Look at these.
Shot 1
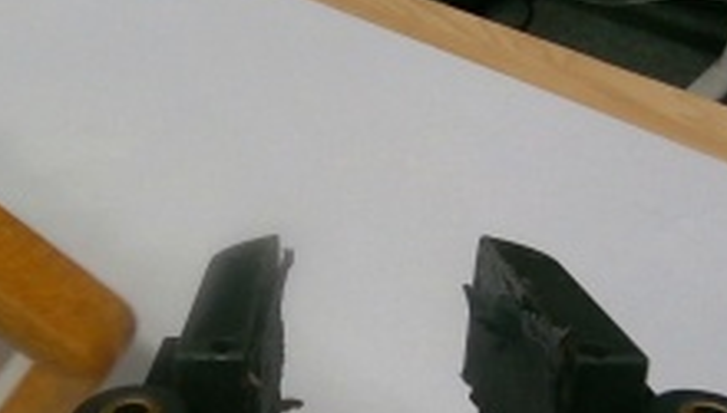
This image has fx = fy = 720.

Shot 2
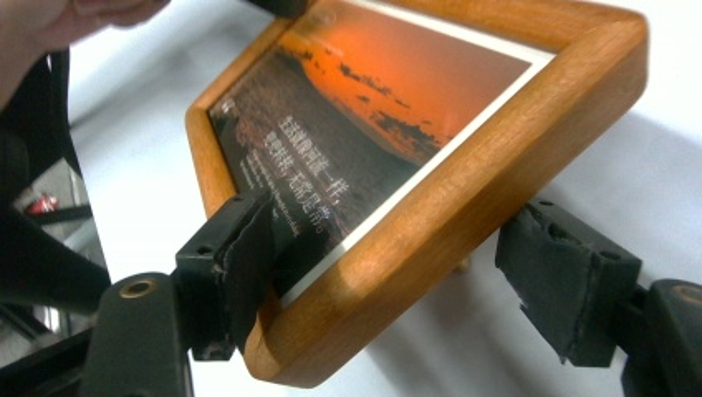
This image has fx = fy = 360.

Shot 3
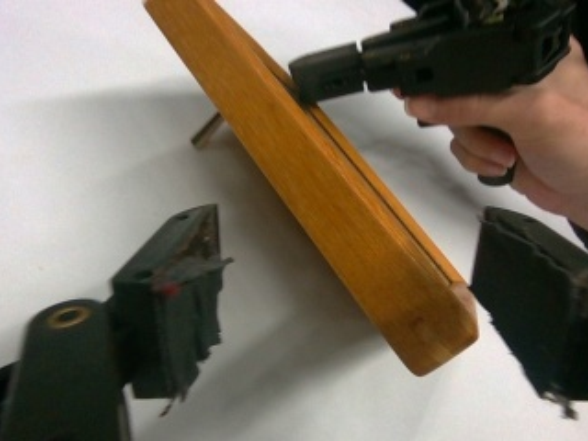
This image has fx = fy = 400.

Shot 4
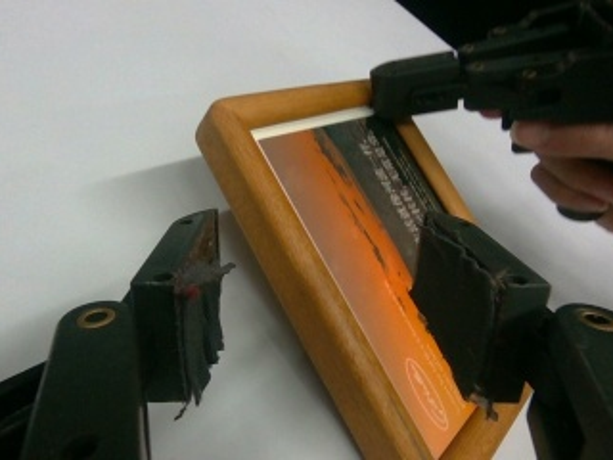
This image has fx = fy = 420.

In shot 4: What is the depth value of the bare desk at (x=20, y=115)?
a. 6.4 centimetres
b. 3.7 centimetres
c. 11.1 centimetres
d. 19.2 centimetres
d
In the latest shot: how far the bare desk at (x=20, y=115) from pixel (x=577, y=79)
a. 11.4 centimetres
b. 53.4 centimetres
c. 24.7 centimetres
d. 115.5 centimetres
c
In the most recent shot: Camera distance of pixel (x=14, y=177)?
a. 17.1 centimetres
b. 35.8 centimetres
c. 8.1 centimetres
a
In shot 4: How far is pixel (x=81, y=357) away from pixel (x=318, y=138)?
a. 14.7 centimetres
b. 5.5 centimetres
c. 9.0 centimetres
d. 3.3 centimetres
a
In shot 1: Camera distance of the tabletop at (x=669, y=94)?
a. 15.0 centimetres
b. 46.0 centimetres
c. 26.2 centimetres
b
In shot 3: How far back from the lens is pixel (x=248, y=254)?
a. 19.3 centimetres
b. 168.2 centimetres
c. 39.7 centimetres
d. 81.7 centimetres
a
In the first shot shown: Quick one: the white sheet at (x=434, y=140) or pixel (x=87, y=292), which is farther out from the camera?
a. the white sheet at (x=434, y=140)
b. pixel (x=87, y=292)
a
